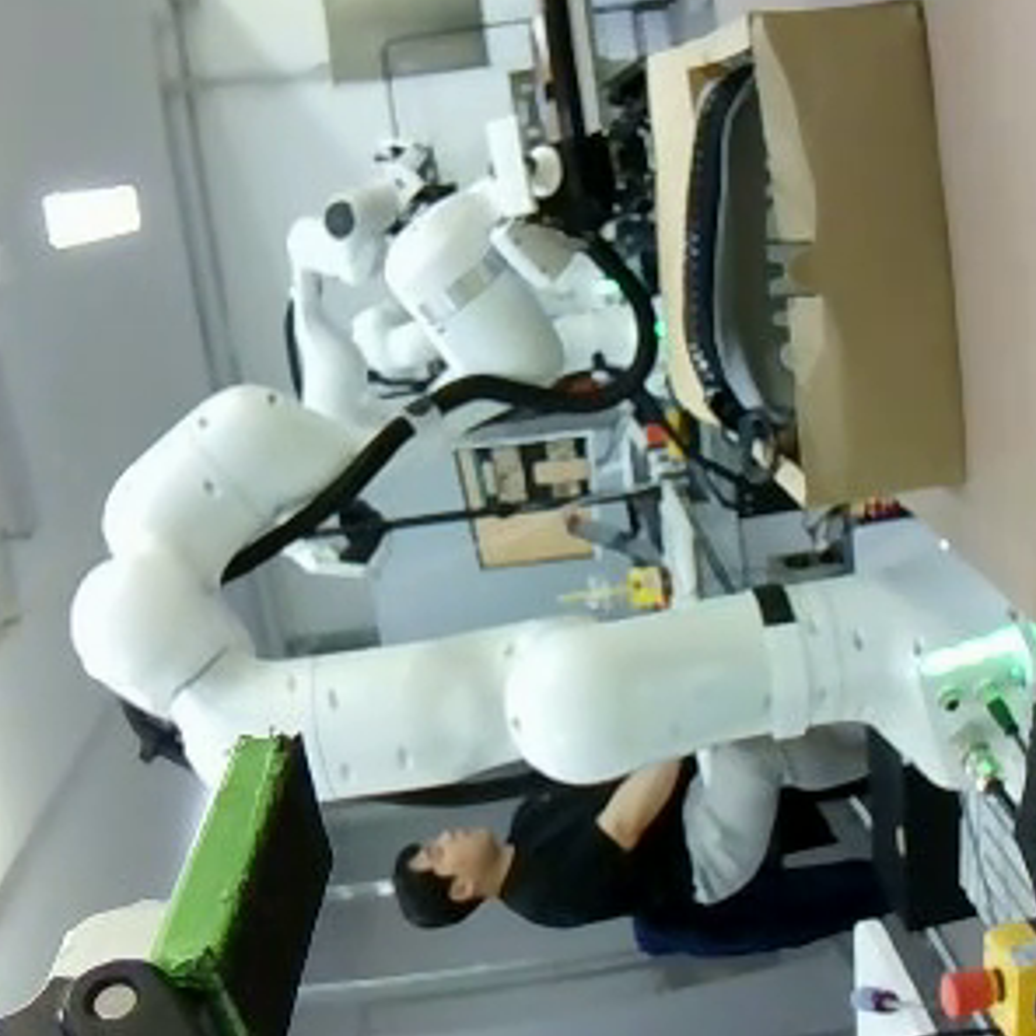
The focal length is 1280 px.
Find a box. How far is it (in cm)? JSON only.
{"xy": [845, 75], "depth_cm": 57.2}
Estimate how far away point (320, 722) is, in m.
0.915
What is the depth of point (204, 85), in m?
5.611
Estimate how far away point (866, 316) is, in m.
0.597
